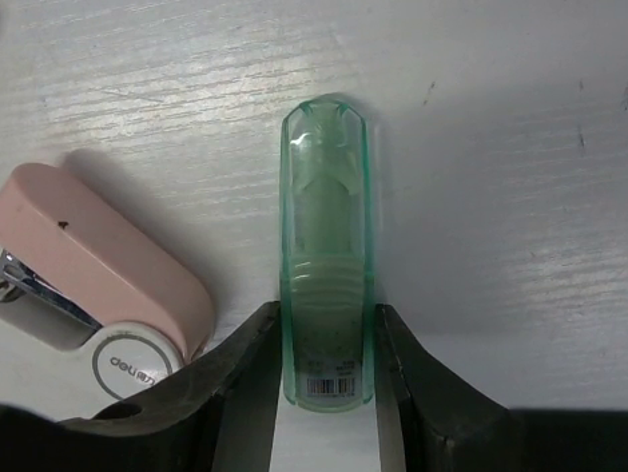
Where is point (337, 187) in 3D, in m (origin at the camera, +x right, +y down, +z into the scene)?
(0.006, -0.011, 0.126)

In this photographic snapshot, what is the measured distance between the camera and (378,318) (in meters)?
0.13

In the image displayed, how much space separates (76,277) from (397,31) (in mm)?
95

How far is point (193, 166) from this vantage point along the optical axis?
0.455ft

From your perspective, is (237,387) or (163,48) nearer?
(237,387)

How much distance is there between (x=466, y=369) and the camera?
0.15 meters

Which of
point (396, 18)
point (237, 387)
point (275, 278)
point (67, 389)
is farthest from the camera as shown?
point (67, 389)

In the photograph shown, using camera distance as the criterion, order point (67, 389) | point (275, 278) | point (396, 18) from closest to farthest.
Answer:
point (396, 18) < point (275, 278) < point (67, 389)

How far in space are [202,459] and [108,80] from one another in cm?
10.3

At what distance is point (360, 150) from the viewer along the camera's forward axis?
12.8 cm

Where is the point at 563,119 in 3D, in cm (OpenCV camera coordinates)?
(5.9, -2.8, 12.1)

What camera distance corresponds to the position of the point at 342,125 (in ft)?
0.41

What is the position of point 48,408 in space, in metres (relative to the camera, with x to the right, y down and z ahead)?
(-0.086, 0.056, 0.174)

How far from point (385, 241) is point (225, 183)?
0.146 ft

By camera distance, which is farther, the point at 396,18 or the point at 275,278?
the point at 275,278

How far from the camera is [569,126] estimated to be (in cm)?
12.1

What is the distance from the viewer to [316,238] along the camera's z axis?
5.10 inches

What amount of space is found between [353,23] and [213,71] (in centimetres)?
3.6

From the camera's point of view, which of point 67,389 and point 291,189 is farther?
point 67,389

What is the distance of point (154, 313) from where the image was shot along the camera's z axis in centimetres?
12.7

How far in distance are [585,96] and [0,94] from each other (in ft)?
0.48

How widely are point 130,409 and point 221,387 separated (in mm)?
15

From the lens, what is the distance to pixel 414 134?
12.7cm
